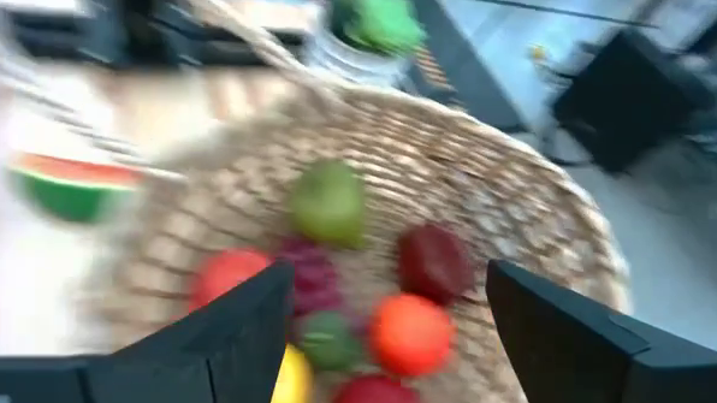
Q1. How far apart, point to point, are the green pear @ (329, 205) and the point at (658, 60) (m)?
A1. 2.46 meters

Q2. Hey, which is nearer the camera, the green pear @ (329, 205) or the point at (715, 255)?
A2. the green pear @ (329, 205)

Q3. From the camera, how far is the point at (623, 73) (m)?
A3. 2.15 meters

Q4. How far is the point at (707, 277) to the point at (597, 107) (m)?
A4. 1.08 meters

